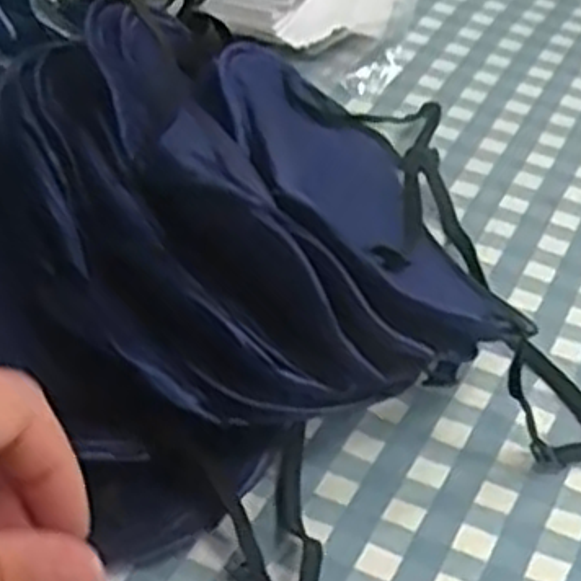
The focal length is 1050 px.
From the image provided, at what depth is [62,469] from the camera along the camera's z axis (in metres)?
0.246

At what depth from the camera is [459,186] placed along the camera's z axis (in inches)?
16.62

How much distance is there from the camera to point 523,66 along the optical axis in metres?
0.510

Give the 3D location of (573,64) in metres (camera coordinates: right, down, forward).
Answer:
(0.134, -0.106, 0.515)

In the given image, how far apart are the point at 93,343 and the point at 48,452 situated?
0.042m

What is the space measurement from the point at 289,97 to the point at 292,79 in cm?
1.6

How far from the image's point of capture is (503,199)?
41.7cm

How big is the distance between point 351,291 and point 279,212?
0.097ft

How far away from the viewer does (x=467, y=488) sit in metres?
0.296

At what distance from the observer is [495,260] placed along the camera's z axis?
0.385m

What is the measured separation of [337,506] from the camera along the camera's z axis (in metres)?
0.288

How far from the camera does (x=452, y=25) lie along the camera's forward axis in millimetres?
536

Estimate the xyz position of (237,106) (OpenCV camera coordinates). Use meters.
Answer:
(-0.018, -0.062, 0.362)

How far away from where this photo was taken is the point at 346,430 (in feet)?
1.017

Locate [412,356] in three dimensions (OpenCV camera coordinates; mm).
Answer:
(30, 17, 265)

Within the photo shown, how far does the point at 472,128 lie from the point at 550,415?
175mm
